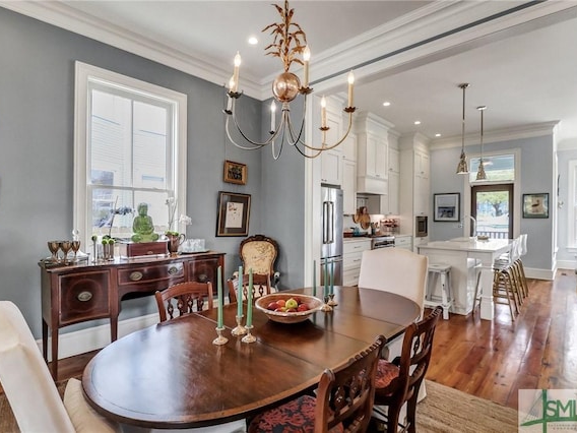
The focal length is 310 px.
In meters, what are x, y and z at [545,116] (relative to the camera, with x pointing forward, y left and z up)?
(5.54, -4.71, 1.84)

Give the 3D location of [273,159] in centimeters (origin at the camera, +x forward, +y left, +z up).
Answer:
(413, 19, 76)

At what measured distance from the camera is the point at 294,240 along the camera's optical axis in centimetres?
390

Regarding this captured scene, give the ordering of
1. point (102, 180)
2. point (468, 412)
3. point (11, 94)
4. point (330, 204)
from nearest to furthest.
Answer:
1. point (468, 412)
2. point (11, 94)
3. point (102, 180)
4. point (330, 204)

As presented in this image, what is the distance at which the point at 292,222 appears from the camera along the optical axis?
3922mm

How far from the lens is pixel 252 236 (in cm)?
417

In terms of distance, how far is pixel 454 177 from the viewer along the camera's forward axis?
23.6 ft

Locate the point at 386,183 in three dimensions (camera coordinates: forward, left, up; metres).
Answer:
(6.31, -2.02, 0.68)

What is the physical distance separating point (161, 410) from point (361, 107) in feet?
17.2

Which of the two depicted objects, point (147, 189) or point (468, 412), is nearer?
point (468, 412)

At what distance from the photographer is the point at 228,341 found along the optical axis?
139 centimetres

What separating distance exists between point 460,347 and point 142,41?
4.40 meters

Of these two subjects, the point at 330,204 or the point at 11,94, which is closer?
the point at 11,94

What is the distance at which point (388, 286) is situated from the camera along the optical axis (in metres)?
2.36

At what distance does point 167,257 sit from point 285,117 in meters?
1.78

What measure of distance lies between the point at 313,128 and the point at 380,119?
8.73 ft

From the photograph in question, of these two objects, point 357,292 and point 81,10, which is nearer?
point 357,292

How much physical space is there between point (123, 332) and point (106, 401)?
2493 mm

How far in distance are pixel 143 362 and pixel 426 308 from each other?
12.6 feet

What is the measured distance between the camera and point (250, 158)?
164 inches

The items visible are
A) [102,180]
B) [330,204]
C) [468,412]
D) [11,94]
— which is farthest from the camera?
[330,204]

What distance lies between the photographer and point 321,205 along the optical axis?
3878 millimetres

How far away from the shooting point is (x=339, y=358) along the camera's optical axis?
1216 millimetres
